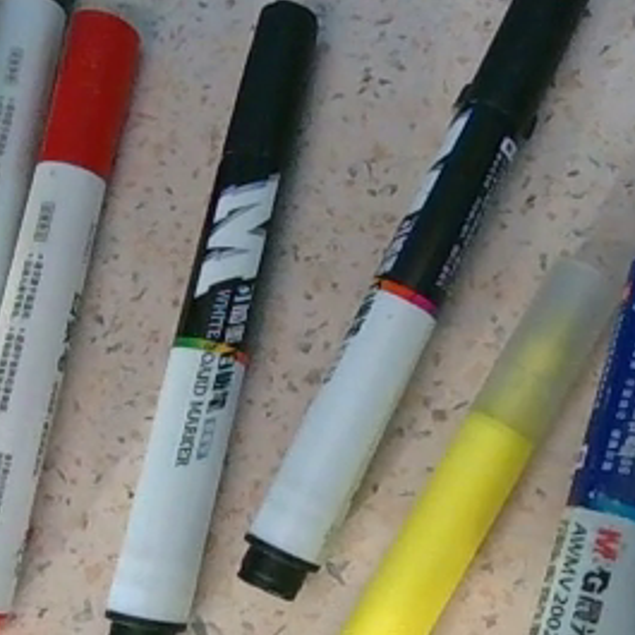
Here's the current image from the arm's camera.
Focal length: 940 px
Prompt: For horizontal centring in the photo, must the red cap at (x=99, y=63) travel left or right?
Options: right | left
Response: right

Prompt: Suppose the fingers open to 3 centimetres. Is the red cap at (x=99, y=63) too wide to slip between them?
Options: No | Yes
Response: No

